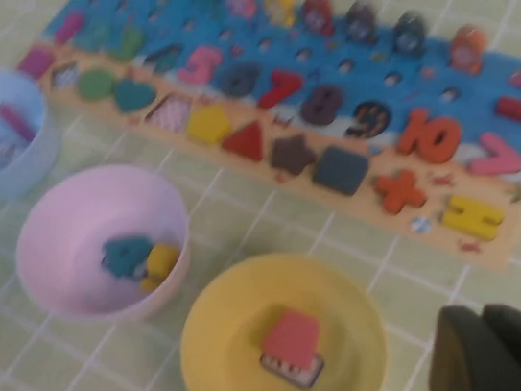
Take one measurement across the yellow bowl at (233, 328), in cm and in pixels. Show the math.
Real span ≈ 12.0 cm
Opposite edges: (180, 352), (388, 352)
Span in the image = 388 − 180 = 208 px
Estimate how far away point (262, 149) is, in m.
0.451
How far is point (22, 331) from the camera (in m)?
0.426
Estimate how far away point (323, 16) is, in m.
0.485
